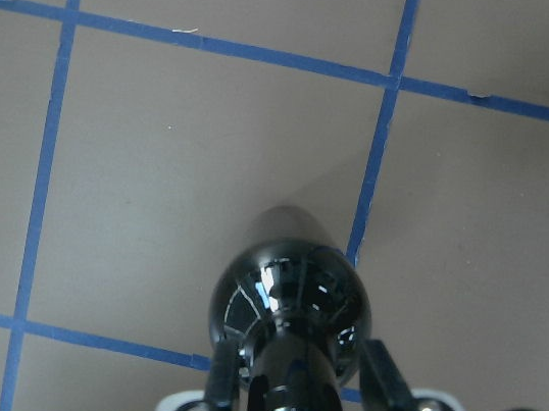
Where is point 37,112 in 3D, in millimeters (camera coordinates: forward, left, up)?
(348, 178, 70)

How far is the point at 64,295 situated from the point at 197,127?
16.6 centimetres

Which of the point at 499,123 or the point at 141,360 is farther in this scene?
the point at 141,360

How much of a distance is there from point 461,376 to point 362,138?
199 millimetres

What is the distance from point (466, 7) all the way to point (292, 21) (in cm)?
12.5

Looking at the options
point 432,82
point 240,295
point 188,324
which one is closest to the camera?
point 240,295

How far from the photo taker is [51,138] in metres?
0.35

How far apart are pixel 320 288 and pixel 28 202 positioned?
26.7cm

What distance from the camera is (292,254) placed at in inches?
7.80

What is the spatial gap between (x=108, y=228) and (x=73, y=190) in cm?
3.9

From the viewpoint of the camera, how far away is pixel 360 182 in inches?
13.85

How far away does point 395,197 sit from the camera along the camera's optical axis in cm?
35.3

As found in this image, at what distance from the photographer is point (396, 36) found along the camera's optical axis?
0.34 metres

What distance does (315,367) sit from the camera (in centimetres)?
14.1

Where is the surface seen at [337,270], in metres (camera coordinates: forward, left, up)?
(0.199, -0.026, -0.027)

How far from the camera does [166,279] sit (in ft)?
1.19

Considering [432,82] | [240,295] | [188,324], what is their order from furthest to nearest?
[188,324] > [432,82] > [240,295]

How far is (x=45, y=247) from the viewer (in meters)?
0.36

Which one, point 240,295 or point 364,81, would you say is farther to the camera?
point 364,81

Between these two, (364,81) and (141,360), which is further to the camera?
(141,360)

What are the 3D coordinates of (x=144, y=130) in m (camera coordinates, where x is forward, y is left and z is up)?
(0.349, 0.097, 0.056)

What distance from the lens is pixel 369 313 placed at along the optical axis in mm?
206

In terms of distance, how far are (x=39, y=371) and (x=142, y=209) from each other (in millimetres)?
156
